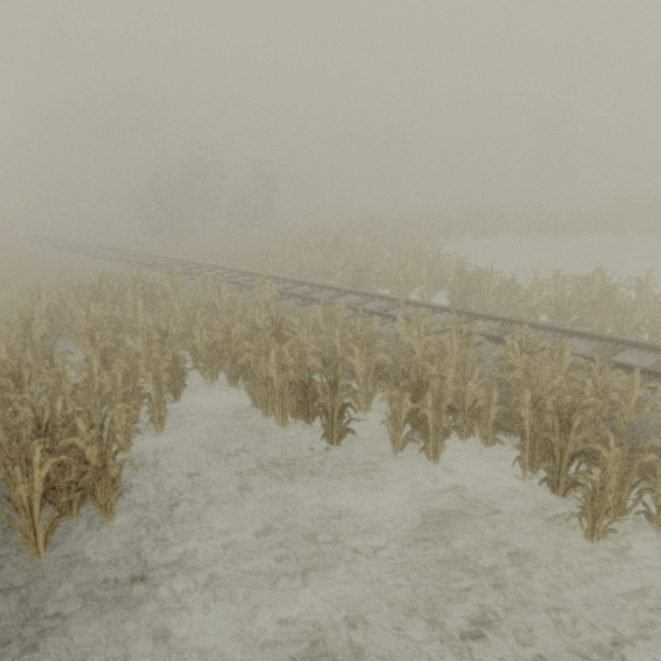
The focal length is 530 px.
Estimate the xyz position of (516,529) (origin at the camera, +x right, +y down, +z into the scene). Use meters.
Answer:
(2.60, 2.81, 7.95)

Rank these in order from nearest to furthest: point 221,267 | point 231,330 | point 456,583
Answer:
point 456,583 < point 231,330 < point 221,267

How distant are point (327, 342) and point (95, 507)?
6926 mm

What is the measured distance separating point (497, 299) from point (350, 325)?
21.5ft

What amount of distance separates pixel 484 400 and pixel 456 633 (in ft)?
13.2

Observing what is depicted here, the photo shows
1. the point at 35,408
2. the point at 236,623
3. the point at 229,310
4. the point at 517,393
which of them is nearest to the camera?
the point at 236,623

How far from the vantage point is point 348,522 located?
8.01 m

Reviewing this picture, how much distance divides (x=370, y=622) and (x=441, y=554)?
155 centimetres

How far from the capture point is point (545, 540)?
25.4 feet

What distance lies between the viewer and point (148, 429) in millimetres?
10711

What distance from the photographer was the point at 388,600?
6.61 m

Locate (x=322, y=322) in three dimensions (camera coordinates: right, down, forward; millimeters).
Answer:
(-260, -236, 13264)

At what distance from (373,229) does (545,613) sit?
84.7 feet

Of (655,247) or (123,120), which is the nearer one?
(655,247)

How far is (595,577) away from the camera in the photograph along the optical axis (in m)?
7.09

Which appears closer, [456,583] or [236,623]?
[236,623]

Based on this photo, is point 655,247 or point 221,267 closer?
point 221,267

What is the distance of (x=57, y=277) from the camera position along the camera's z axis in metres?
24.5
